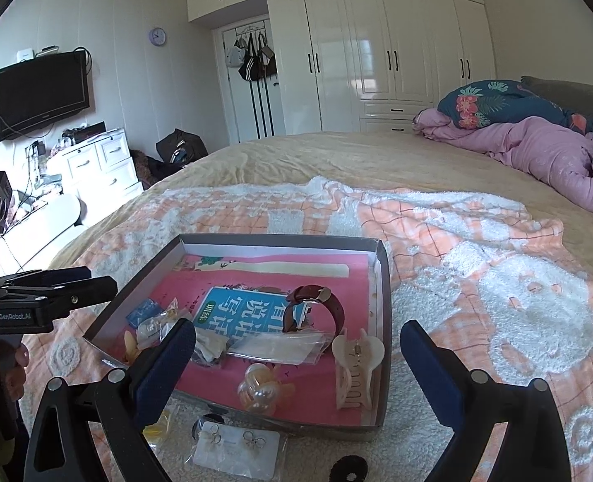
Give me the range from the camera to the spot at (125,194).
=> 139.5 cm.
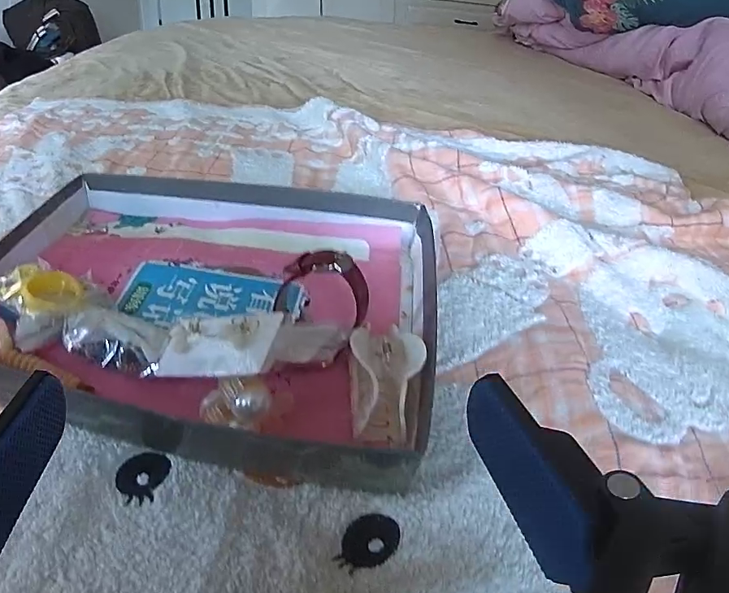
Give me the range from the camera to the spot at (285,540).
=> 20.3 cm.
